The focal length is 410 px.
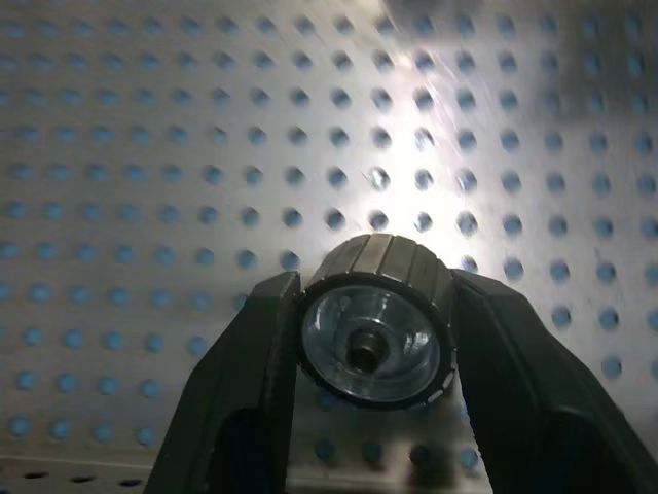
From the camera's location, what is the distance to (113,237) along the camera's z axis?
5.66 inches

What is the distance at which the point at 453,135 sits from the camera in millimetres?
139

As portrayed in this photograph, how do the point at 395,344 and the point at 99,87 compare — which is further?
the point at 99,87

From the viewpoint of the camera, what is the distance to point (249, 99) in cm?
14.6

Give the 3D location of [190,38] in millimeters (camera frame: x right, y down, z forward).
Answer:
(-52, -81, 151)

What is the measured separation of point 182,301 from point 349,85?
96 mm

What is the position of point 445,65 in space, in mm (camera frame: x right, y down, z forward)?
(42, -66, 142)

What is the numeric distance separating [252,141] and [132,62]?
59 millimetres

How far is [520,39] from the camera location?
0.466 ft

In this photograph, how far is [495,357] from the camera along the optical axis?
7.5 cm

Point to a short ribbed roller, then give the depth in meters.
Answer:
(374, 320), 0.091 meters

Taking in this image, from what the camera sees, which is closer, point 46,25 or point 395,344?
point 395,344

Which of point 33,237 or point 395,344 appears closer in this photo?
point 395,344

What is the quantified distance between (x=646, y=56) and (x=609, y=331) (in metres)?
0.10

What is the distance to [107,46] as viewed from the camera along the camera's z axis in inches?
6.06

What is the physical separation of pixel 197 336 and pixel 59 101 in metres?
0.11

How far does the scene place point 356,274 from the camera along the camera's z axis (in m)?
0.09

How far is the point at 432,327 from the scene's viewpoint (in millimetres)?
89
